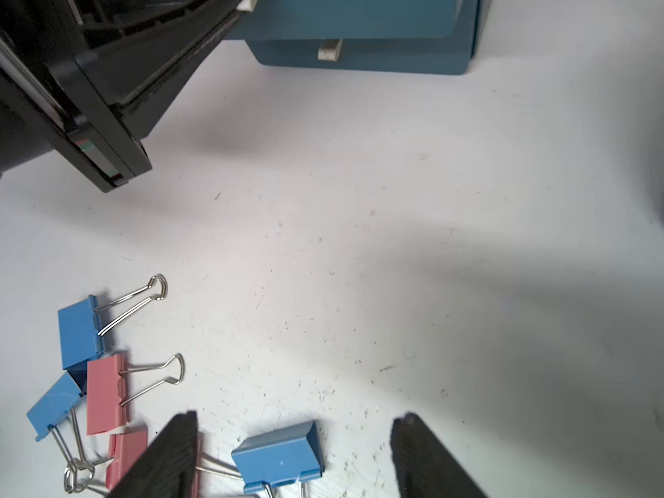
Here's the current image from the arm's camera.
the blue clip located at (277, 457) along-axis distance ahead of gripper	0.06 meters.
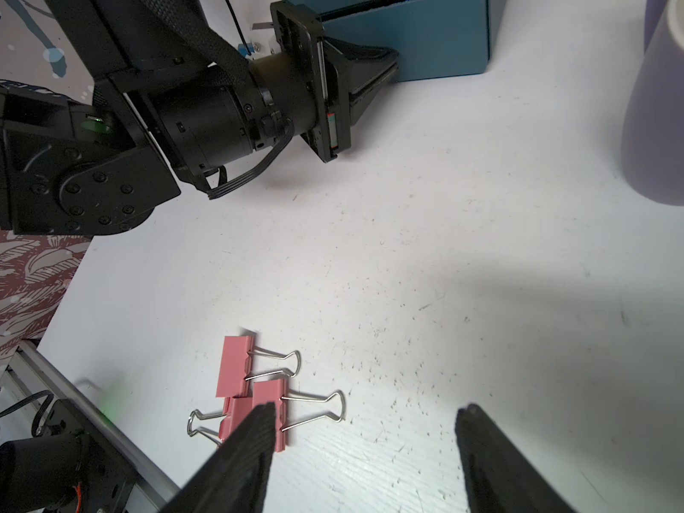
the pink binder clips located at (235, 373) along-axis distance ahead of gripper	0.13 meters.
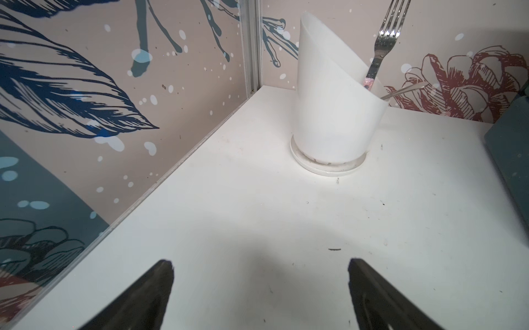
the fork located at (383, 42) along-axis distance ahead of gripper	0.22 meters.
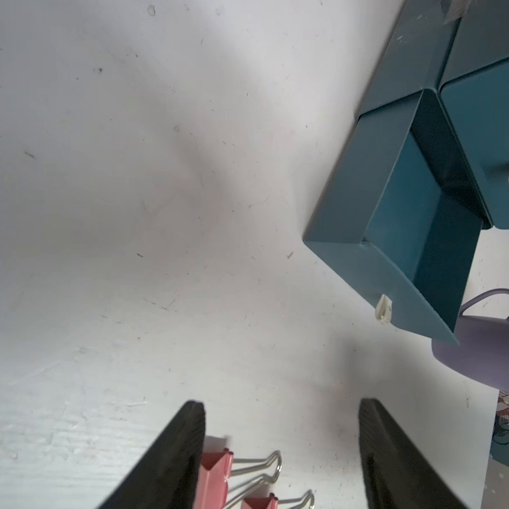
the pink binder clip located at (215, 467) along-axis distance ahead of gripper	0.04 meters.
